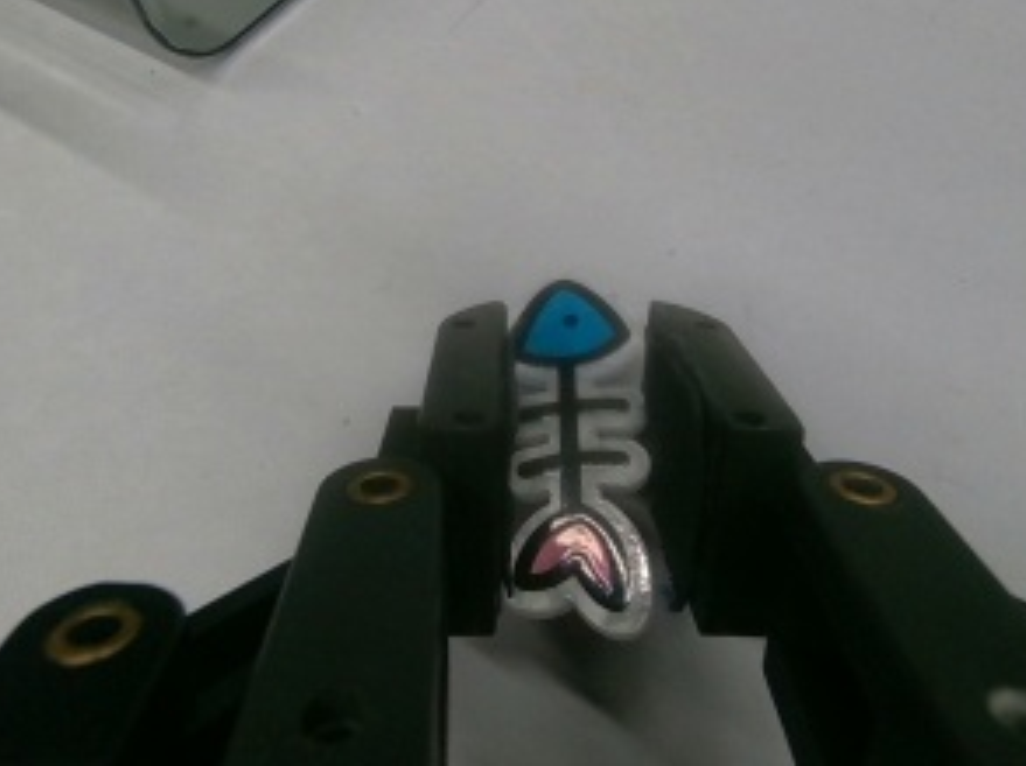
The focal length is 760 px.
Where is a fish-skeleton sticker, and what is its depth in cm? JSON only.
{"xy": [583, 568], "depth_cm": 7.9}
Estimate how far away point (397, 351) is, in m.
0.119
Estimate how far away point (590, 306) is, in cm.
9.6
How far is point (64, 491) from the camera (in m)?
0.108
